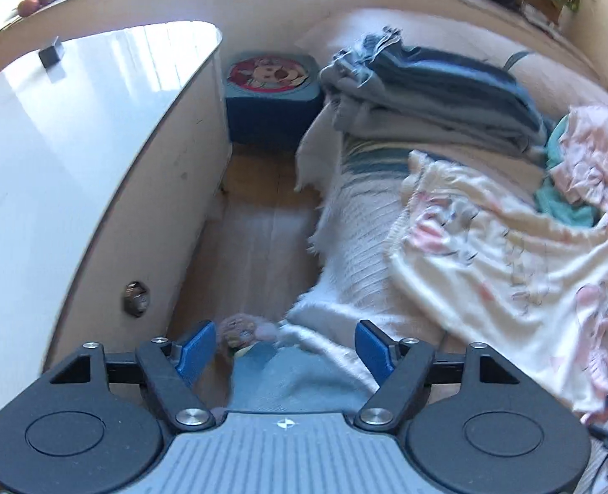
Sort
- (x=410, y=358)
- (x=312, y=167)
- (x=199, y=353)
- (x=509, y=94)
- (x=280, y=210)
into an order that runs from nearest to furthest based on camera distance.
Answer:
(x=410, y=358)
(x=199, y=353)
(x=509, y=94)
(x=312, y=167)
(x=280, y=210)

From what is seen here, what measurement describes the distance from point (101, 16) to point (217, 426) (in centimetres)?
106.8

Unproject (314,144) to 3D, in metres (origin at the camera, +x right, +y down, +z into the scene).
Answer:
(0.022, -0.191, 0.564)

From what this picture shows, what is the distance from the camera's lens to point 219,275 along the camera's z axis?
687 millimetres

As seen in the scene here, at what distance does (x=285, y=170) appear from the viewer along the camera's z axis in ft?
2.76

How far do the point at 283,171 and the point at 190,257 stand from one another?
1.438 ft

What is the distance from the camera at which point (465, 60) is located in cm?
36.9

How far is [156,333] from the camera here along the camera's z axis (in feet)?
1.31

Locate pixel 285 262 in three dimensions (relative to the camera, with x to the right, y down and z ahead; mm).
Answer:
(-43, 36, 711)

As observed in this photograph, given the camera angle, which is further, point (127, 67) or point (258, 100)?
point (258, 100)

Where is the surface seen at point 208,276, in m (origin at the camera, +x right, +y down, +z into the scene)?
(-0.214, 0.066, 0.684)

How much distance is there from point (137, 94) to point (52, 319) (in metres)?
0.28

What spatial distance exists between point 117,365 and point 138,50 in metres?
0.50

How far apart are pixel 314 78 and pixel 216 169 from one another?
1.247 feet

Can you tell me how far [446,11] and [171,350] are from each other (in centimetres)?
92.2

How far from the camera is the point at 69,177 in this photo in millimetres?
252

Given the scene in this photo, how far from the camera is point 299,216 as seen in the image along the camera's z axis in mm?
774

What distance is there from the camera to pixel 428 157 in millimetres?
350

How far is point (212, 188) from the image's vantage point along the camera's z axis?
0.53 metres

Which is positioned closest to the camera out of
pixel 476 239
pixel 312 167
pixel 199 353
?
pixel 199 353

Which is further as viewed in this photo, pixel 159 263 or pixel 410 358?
pixel 159 263

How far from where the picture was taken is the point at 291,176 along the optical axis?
32.85 inches

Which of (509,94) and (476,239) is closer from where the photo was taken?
(476,239)
